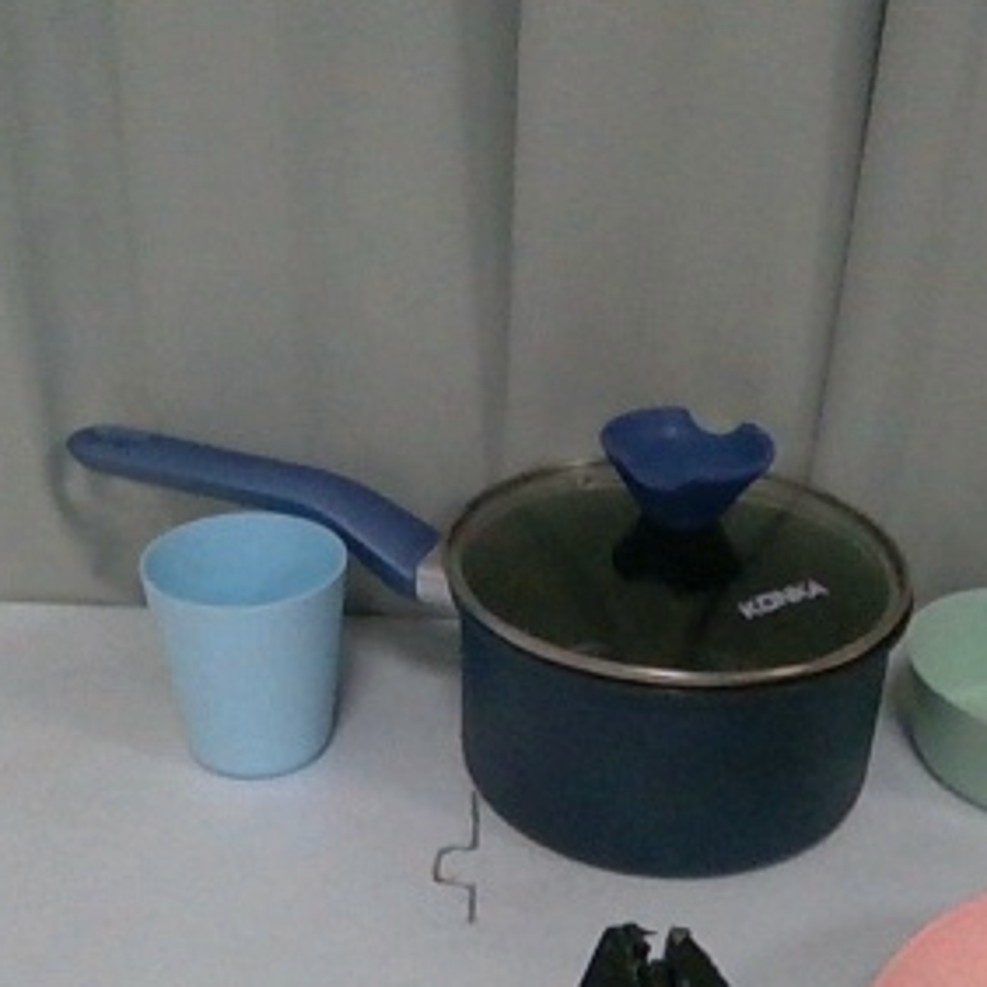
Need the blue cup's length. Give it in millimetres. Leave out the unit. 104
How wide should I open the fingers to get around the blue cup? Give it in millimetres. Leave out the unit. 64
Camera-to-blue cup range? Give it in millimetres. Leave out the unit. 533
